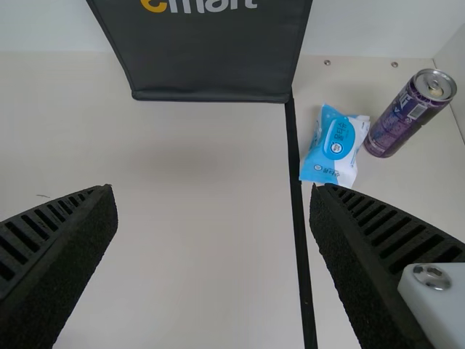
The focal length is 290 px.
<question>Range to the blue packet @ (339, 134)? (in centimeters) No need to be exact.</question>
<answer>About 44 cm from the camera.</answer>
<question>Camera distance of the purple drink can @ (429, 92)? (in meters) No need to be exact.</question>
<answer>About 0.36 m.</answer>
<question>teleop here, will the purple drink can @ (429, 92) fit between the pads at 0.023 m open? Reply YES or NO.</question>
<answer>NO</answer>
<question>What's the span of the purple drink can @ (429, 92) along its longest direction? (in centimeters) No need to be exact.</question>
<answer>Around 16 cm long.</answer>
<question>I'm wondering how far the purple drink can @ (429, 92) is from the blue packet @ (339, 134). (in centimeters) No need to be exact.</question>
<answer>Looks like 13 cm.</answer>
